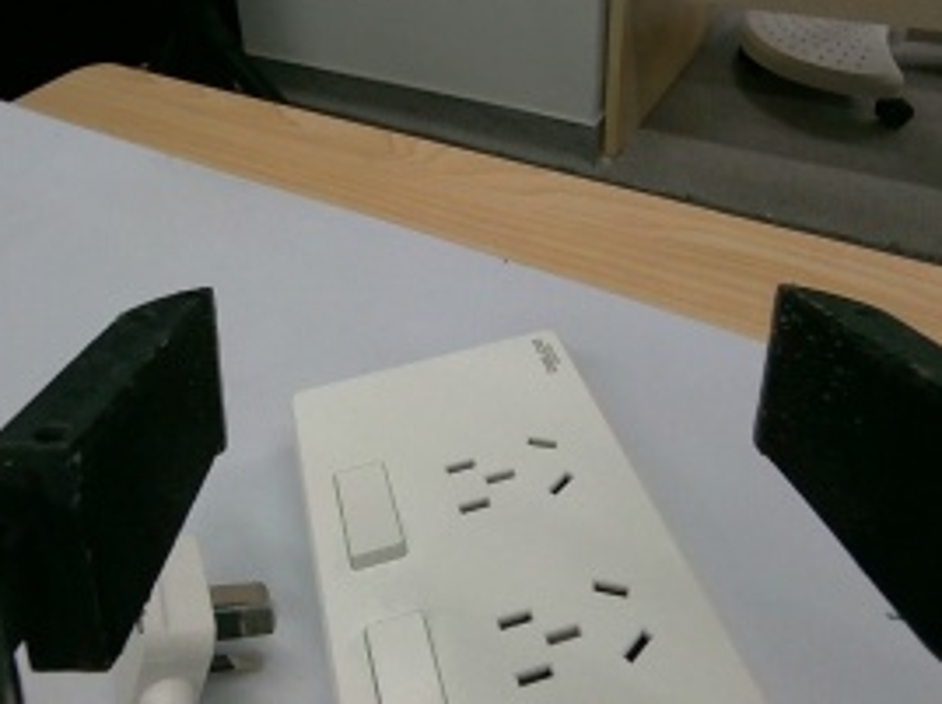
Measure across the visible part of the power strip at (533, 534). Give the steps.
Actual size ≈ 8.4 cm
Edge pixels: (316, 569), (655, 515)
Size in the image = √((655 - 316)² + (569 - 515)²) = 343 px
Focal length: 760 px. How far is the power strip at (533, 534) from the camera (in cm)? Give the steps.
Depth = focal length · actual size / size in the image = 760 · 8.4 / 343 = 18.6 cm
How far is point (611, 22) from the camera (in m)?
1.376
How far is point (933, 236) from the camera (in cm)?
126.4
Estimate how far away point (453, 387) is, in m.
0.225
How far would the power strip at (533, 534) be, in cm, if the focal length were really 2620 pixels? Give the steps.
Depth = focal length · actual size / size in the image = 2620 · 8.4 / 343 = 64.2 cm
